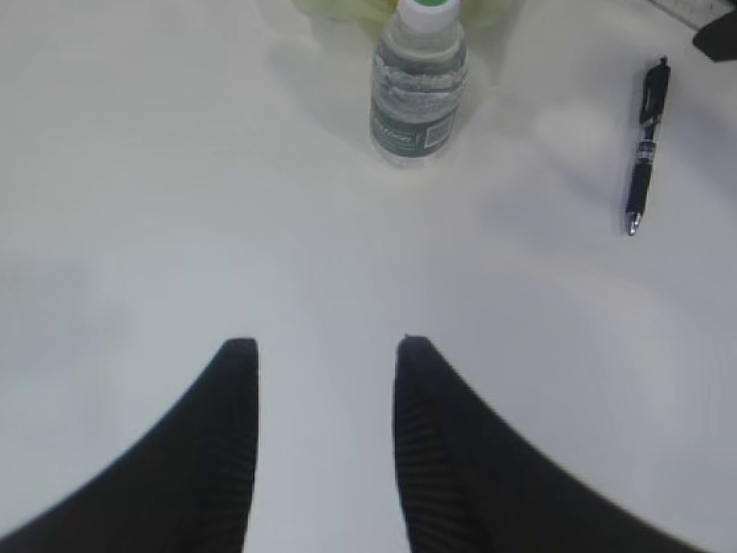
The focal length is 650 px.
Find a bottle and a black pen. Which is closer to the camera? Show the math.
Bottle: pixel (420, 65), depth ≈ 36.8 cm
Black pen: pixel (655, 88), depth ≈ 48.6 cm
Depths: 36.8 < 48.6
Closer to the camera: bottle
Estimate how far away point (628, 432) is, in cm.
41.7
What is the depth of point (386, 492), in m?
0.418
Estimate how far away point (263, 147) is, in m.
0.506
